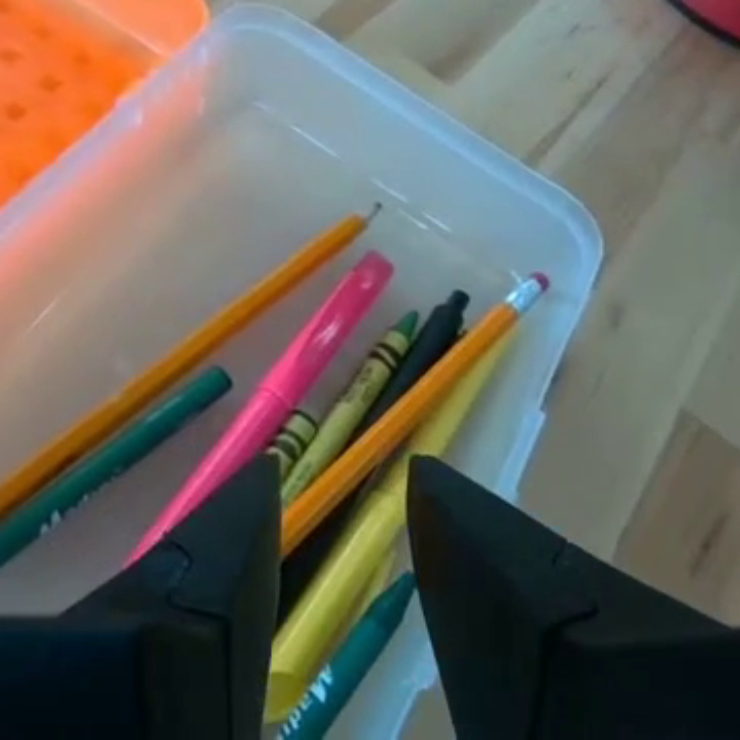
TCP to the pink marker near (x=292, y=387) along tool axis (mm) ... 71
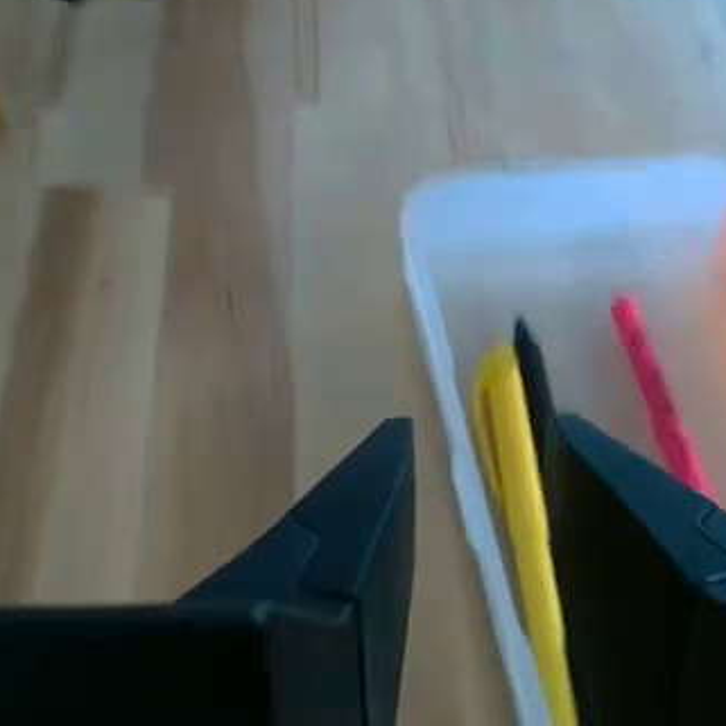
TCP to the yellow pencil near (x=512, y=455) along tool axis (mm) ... 96
